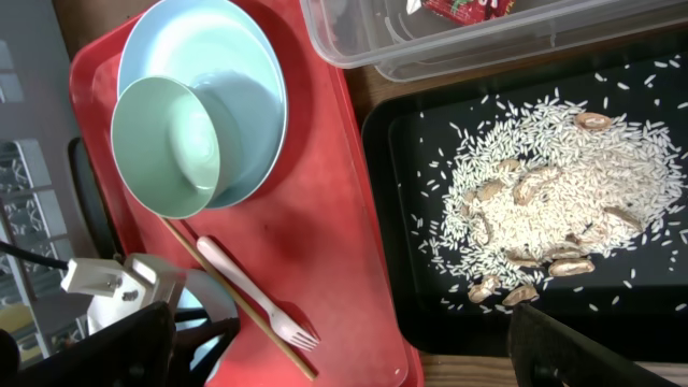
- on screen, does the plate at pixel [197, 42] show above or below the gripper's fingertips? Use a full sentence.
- The plate at pixel [197, 42] appears above the gripper's fingertips in the picture.
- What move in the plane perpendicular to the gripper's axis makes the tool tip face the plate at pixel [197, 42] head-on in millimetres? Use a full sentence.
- Depth aside, aligning with the plate at pixel [197, 42] needs a move of 128 mm left and 65 mm up.
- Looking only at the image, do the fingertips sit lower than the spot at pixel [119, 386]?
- No.
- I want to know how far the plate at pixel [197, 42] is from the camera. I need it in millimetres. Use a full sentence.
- The estimated depth of the plate at pixel [197, 42] from the camera is 305 mm.
